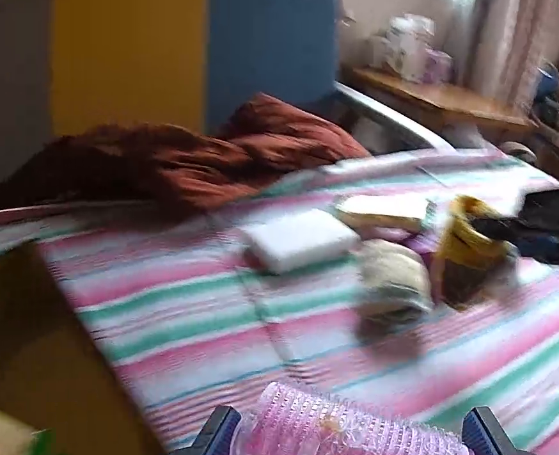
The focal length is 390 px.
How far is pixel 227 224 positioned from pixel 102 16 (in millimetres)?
716

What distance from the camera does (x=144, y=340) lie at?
26.1cm

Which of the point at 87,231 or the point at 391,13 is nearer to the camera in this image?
the point at 87,231

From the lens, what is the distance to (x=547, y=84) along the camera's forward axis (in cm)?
160.4

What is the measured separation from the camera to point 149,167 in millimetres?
383

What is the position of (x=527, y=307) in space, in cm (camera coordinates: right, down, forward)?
(24.6, 7.2, 32.9)

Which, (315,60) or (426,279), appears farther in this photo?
(315,60)

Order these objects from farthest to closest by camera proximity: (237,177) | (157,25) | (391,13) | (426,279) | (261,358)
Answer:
1. (391,13)
2. (157,25)
3. (237,177)
4. (426,279)
5. (261,358)

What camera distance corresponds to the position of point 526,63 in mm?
1345

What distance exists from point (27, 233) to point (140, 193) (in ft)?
0.446

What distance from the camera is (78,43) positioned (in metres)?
0.749

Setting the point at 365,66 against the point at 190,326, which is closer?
the point at 190,326

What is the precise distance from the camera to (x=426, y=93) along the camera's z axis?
1090 mm

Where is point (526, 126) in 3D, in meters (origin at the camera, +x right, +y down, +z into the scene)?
(0.806, -0.388, 1.120)

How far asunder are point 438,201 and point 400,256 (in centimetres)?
23.0

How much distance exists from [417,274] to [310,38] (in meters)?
0.872

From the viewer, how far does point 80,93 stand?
2.598ft

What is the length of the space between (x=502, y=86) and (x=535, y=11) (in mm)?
390

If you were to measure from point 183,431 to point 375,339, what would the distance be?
15.6 centimetres

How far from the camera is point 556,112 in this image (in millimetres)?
1440

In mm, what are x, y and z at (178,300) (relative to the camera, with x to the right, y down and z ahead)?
(-80, 54, 299)

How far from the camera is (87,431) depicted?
0.198 meters

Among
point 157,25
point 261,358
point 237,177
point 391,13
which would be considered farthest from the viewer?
point 391,13
